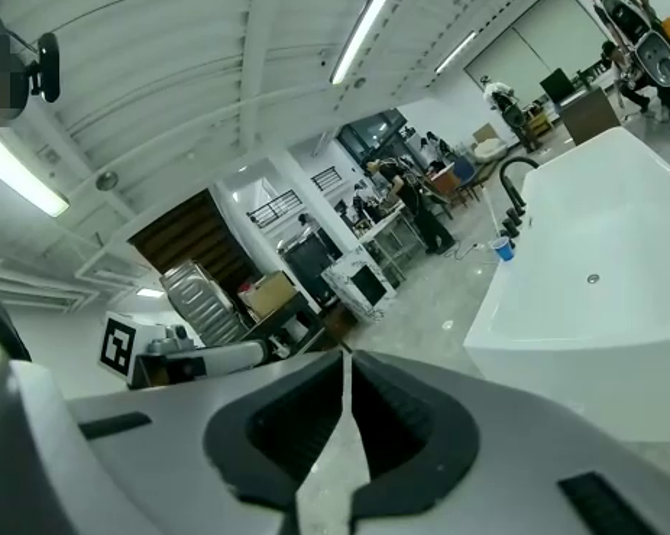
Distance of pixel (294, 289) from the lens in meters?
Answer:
2.52 meters
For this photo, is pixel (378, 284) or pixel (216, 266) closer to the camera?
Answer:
Pixel (378, 284)
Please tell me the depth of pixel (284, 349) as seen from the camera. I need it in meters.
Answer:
2.30 meters
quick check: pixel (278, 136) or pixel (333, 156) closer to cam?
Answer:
Pixel (278, 136)
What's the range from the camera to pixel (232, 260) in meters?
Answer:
3.68 meters
